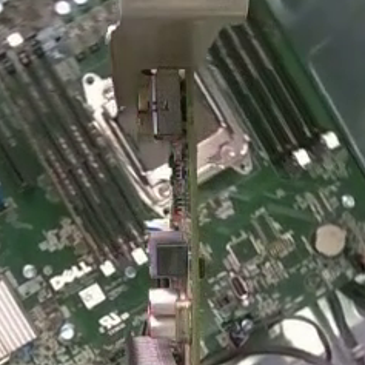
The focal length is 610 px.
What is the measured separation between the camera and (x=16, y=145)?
37.2 centimetres

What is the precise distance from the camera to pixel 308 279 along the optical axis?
1.270ft

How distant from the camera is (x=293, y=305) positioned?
38.5cm

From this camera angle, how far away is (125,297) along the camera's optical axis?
0.37 metres

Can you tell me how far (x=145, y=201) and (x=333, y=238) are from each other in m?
0.12

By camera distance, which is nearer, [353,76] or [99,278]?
[353,76]

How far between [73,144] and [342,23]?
166 millimetres

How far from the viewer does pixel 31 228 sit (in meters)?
0.37

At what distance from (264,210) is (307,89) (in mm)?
79

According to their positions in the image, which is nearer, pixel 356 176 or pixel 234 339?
pixel 234 339

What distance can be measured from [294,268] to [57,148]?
0.17 metres

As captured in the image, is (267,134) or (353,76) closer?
(353,76)

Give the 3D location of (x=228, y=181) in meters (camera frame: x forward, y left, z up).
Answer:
(0.386, -0.028, 0.000)

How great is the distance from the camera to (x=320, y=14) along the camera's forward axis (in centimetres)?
34.6

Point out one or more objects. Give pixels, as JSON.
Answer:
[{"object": "gpu", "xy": [163, 42]}]

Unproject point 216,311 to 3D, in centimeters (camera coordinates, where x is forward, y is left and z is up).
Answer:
(37.9, -2.1, -8.2)

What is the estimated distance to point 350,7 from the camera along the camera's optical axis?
315 millimetres

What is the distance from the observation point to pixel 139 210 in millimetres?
376
